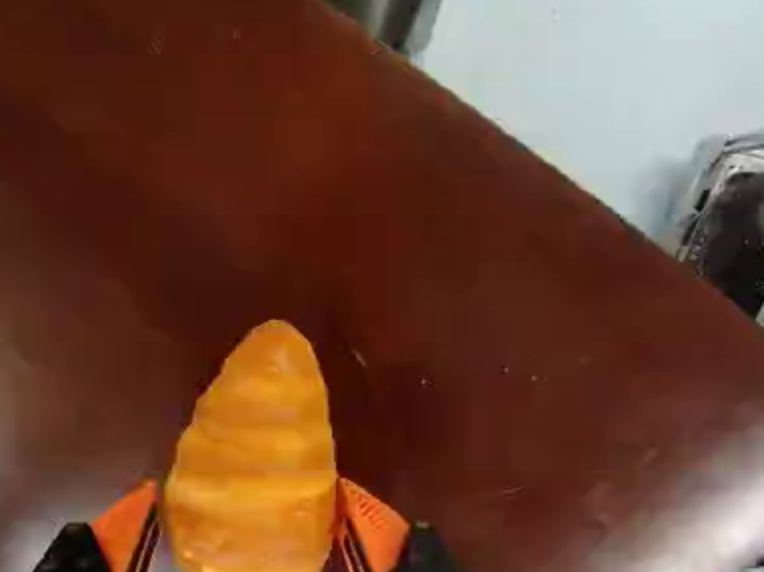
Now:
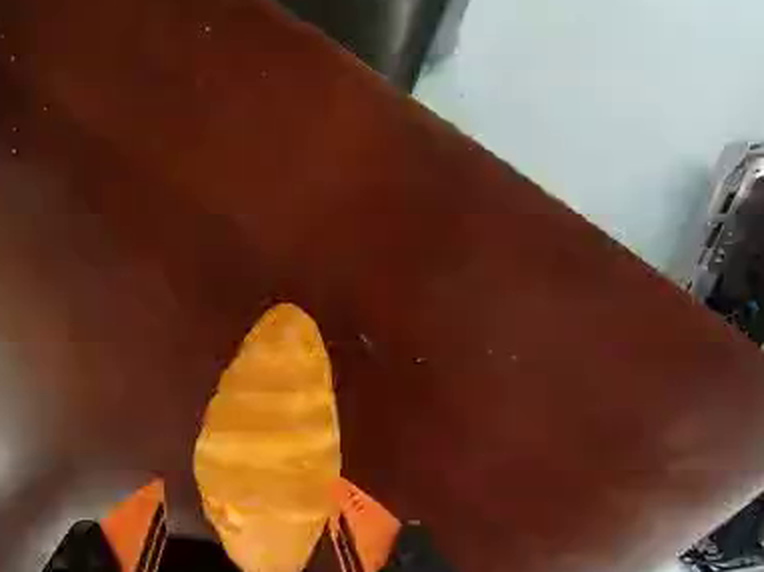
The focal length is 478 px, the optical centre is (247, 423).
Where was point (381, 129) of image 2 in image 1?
[380, 106]
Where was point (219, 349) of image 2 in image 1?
[189, 369]
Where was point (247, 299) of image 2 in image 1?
[219, 306]
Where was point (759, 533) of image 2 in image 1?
hidden
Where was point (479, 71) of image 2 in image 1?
[454, 64]
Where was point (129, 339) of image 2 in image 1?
[81, 358]
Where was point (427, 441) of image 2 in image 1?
[433, 473]
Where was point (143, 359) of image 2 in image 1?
[99, 381]
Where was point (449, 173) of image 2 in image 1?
[461, 160]
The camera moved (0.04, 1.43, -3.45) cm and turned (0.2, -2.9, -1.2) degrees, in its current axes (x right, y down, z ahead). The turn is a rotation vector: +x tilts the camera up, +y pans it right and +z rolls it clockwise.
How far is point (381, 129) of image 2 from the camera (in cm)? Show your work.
In image 1: (380, 106)
Lens distortion: small
Corrected for the turn = (380, 106) rotated by (-0.2, 2.9, 1.2) degrees = (413, 107)
Shift in x = 413 − 381 = 32 px
Pixels from centre = 413 − 247 = 166 px
Depth = (focal length × move right − pixels from centre × move ahead) ÷ shift = (478 × 0.04 − 166 × (-3.45)) ÷ 32 = (19.12 − (-572.7)) ÷ 32 = 591.82 ÷ 32 = 18.5 cm
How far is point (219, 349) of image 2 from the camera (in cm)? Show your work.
In image 1: (189, 369)
Lens distortion: small
Corrected for the turn = (189, 369) rotated by (-0.2, 2.9, 1.2) degrees = (215, 370)
Shift in y = 370 − 349 = 21 px
Pixels from centre = 370 − 423 = -53 px
Depth = (focal length × move down − pixels from centre × move ahead) ÷ shift = (478 × 1.43 − (-53) × (-3.45)) ÷ 21 = (683.54 − 182.85) ÷ 21 = 500.69 ÷ 21 = 23.8 cm
